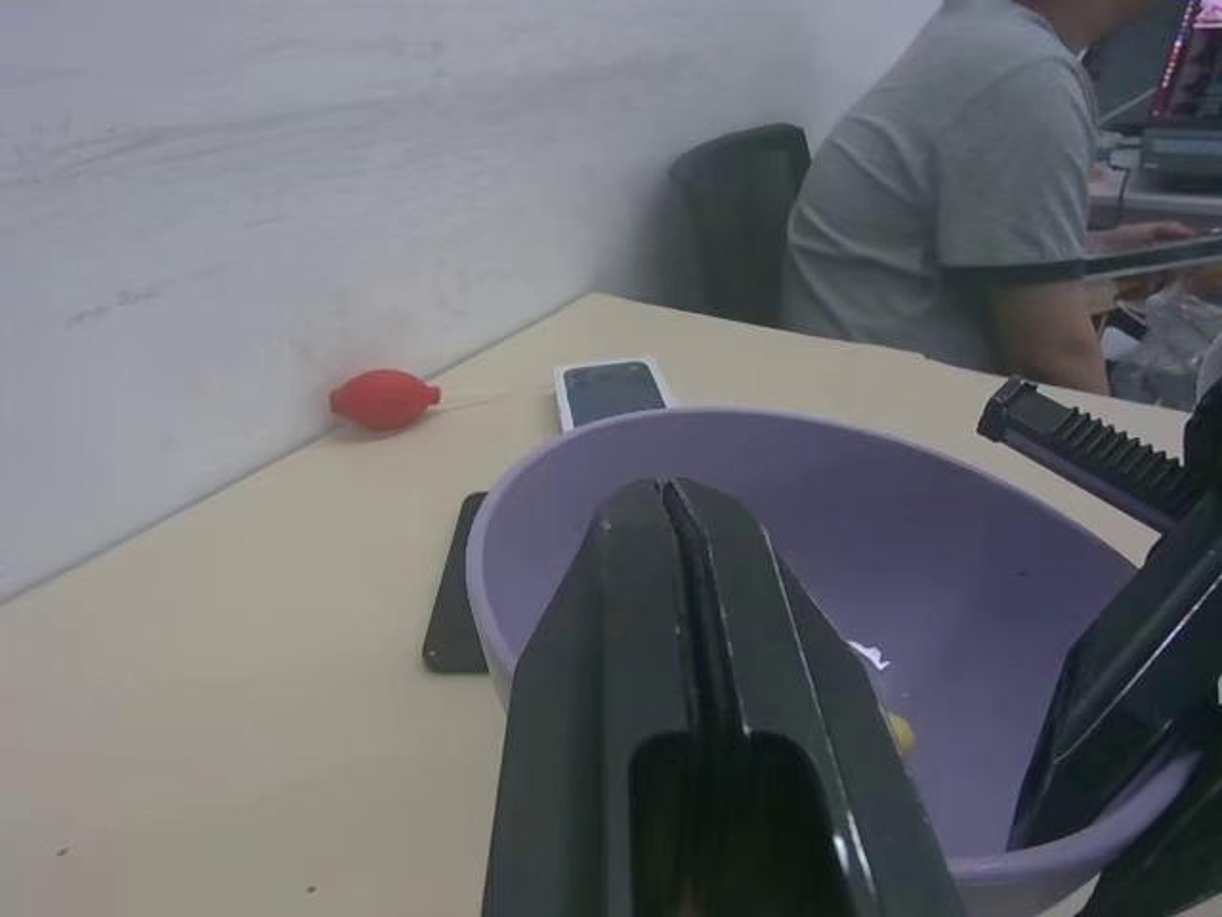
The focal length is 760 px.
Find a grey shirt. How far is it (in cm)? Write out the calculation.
Location: (936, 191)
Opposite edges: (819, 147), (1086, 205)
Span in the image = √((1086 - 819)² + (205 - 147)²) = 273 px
True span ≈ 29.7 cm
Distance from the camera = focal length × true span / span in the image = 760 × 29.7 / 273 = 82.7 cm
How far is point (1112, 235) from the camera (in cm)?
91.1
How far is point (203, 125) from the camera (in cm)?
47.7
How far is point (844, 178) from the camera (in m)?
0.87
